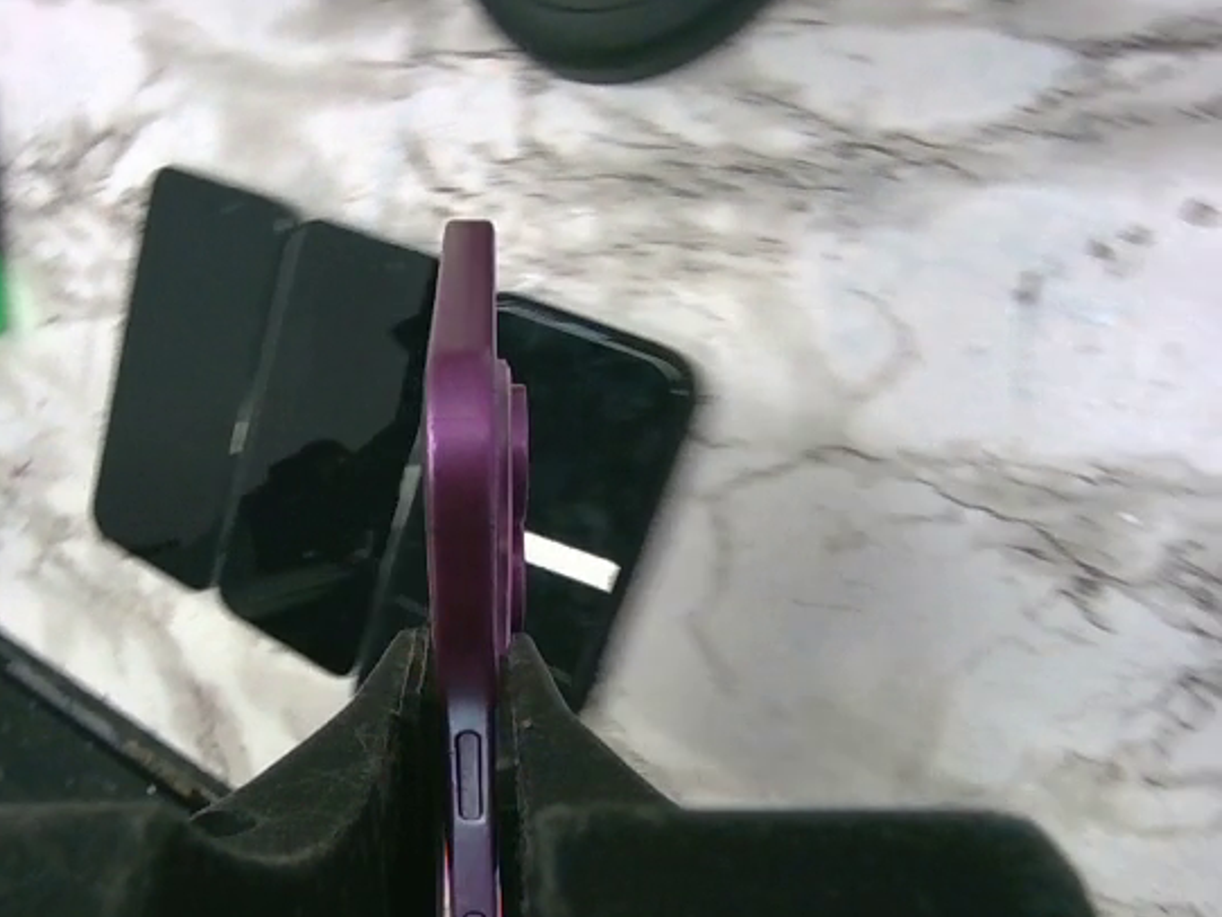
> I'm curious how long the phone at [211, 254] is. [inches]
6 in
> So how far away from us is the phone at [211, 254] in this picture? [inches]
12 in
